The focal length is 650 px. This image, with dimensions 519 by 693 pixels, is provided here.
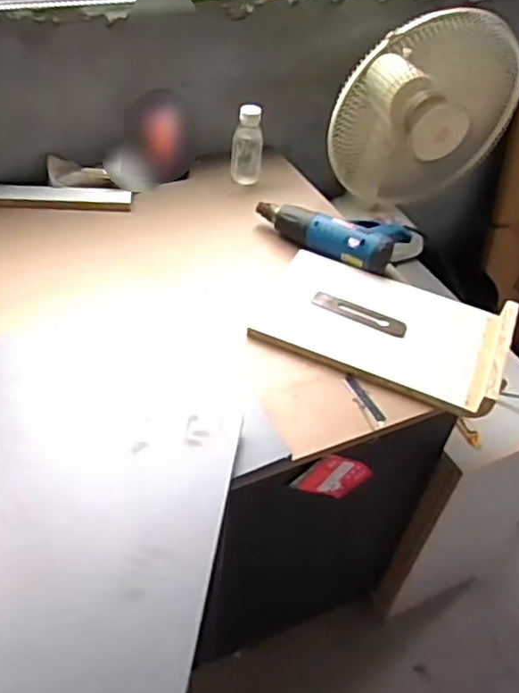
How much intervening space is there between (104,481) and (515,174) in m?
1.47

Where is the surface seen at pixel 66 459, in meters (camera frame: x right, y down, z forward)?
(-0.247, 0.144, 0.825)

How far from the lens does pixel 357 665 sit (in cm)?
143.3

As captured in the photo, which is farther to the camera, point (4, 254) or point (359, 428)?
point (4, 254)

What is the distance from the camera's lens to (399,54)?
138.1 centimetres

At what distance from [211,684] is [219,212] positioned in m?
0.99

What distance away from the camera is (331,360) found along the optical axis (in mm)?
1016

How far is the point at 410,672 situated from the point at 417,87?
1246 mm

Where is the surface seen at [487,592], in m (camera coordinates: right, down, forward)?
(0.543, 0.585, 1.572)

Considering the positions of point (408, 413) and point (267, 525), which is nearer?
point (408, 413)

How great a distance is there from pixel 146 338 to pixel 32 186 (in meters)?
0.49

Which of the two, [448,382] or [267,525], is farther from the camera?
[267,525]

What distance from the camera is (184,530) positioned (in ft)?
2.37

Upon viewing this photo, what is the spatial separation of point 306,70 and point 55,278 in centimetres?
73.0

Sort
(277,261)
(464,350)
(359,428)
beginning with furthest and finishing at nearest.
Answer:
1. (277,261)
2. (464,350)
3. (359,428)

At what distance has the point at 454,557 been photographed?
1.56 meters

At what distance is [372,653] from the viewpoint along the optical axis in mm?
1453

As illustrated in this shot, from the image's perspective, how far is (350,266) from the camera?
115.9 cm

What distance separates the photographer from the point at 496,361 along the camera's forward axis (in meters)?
0.98

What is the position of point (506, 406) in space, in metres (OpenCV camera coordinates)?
(0.451, 0.110, 1.199)

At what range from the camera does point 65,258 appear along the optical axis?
3.739ft

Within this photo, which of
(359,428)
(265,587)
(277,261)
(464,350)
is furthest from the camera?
(265,587)

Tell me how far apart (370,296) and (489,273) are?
3.070 feet
